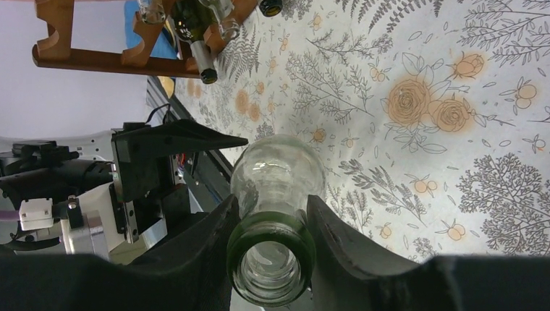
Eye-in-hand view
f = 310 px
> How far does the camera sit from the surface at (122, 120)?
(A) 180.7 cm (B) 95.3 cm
B
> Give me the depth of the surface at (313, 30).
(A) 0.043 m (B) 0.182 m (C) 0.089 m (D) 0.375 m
D
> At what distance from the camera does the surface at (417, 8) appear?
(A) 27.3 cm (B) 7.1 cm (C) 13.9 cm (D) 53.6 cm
A
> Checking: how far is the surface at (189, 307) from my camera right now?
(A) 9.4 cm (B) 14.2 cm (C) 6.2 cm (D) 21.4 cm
C
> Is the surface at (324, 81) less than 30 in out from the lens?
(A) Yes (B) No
A
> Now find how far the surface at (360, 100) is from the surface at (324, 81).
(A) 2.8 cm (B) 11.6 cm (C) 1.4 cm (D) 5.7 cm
D
